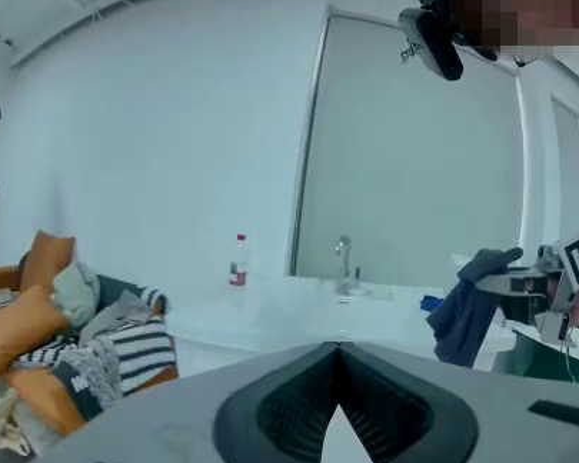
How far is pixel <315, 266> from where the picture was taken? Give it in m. About 1.157 m.
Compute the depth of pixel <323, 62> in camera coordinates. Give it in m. It's about 1.139 m away.
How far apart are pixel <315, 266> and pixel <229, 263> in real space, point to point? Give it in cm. Just about 44.5 cm.
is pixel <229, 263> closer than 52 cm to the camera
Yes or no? No
